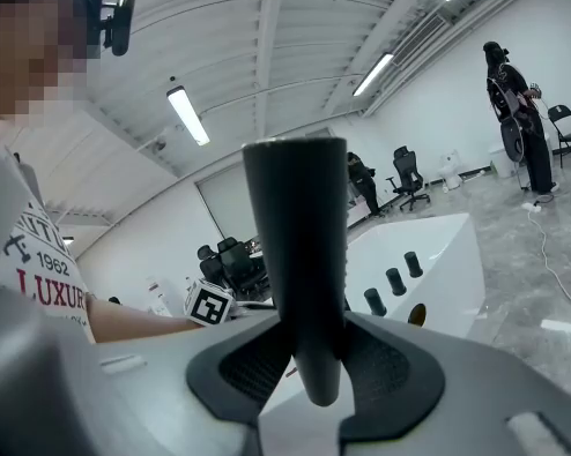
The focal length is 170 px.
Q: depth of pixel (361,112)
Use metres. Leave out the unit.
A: 3.881
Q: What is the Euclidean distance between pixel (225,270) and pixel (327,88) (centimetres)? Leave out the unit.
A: 379.8
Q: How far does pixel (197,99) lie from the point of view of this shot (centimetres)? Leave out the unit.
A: 192.1
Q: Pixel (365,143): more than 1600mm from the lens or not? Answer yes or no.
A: Yes
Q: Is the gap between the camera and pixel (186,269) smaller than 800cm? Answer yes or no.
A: Yes
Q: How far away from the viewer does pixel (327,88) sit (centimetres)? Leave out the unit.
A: 280.6
